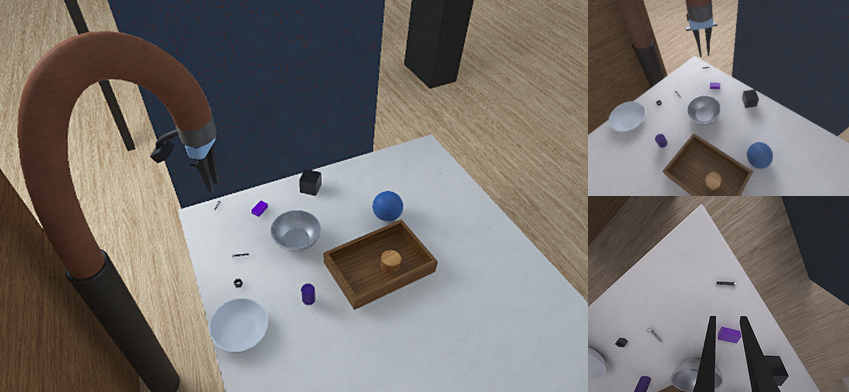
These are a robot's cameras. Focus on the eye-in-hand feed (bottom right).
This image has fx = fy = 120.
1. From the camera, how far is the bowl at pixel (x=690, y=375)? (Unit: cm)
29.2 cm
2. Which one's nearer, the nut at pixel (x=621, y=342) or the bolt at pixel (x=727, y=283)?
The bolt
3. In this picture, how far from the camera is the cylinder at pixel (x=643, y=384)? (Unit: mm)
293 mm
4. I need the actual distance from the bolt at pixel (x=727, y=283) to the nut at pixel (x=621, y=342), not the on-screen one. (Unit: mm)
222 mm
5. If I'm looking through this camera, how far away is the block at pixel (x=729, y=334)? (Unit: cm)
21.4 cm
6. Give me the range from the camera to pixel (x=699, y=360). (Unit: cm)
24.2 cm
